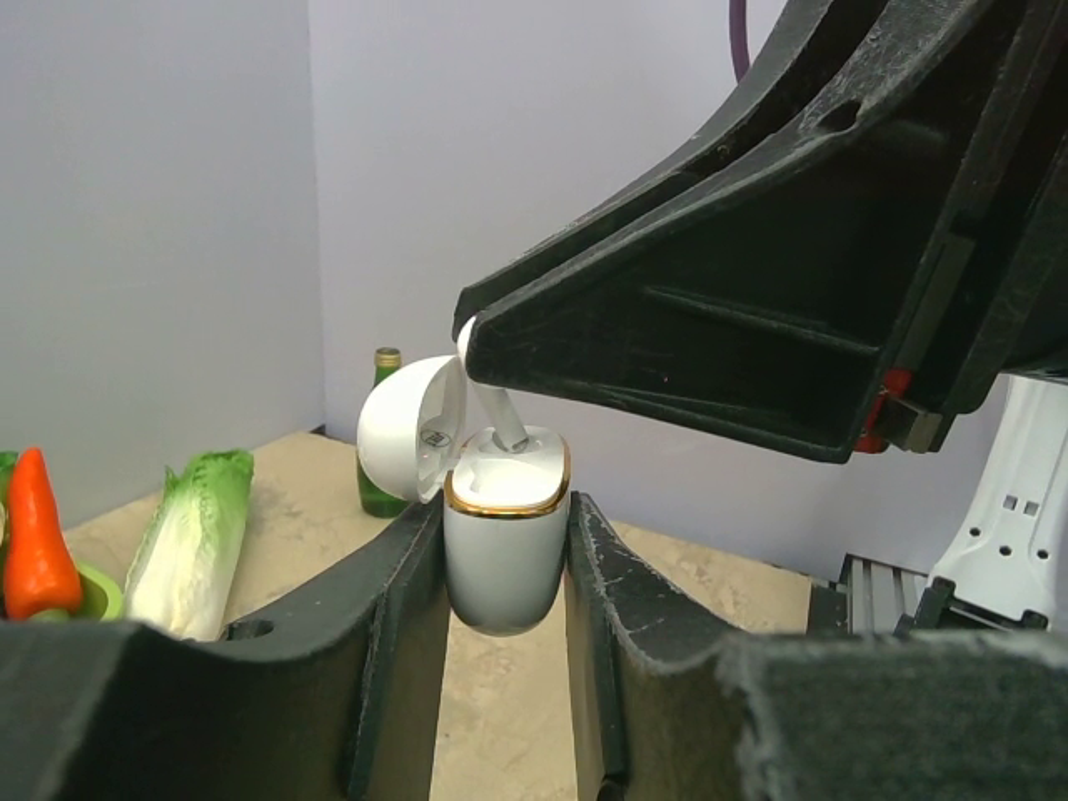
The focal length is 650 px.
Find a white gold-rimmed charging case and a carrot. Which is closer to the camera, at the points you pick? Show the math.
White gold-rimmed charging case: pixel (506, 499), depth ≈ 10.9 cm
Carrot: pixel (42, 583), depth ≈ 43.6 cm
Comparison: 10.9 < 43.6
Closer to the camera: white gold-rimmed charging case
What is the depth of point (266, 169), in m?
0.789
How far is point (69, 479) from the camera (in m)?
0.648
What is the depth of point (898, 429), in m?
0.133
